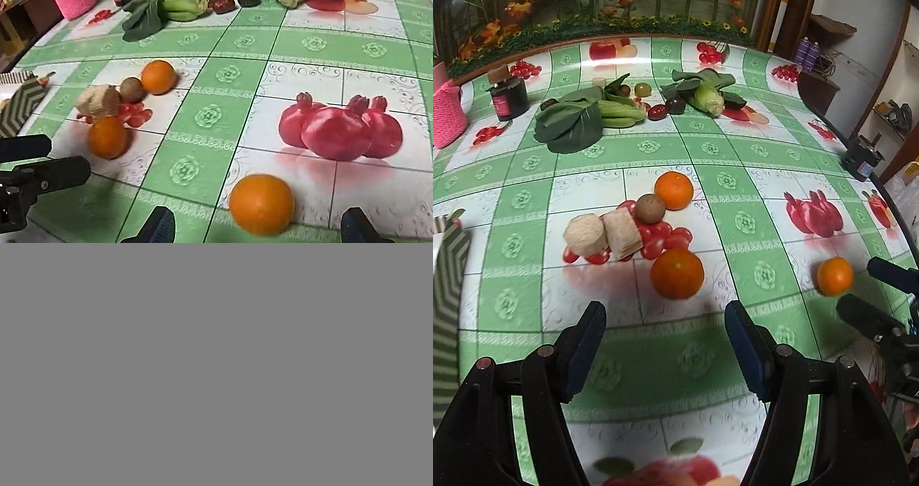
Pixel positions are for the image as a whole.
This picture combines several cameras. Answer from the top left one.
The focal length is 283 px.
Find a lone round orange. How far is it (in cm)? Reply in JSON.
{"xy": [261, 204], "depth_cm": 13.4}
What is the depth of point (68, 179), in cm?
14.1
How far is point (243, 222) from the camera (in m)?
0.139
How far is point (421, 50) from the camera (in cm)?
23.5
